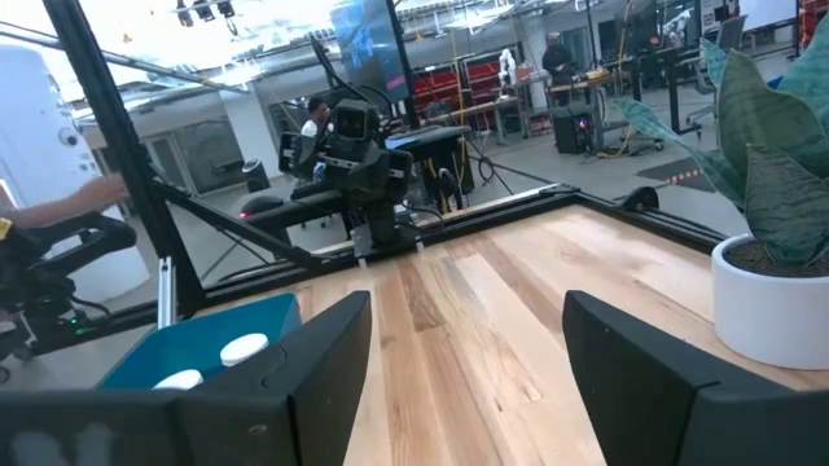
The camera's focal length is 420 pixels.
Is the round white cap at [249, 342] rightward of where the gripper currently is? Answer yes or no.
Answer: no
How big a vertical shift, in the gripper's frame, aims the gripper at the round white cap at [249, 342]? Report lengths in cm.
Answer: Relative to where the jaws point in the wrist view, the round white cap at [249, 342] is 19.9 cm down.
how much further does the gripper need to advance to be level with the round white cap at [249, 342]
Report lengths in cm.
Answer: In the gripper's forward direction, the gap from the tips to the round white cap at [249, 342] measures 26.6 cm.
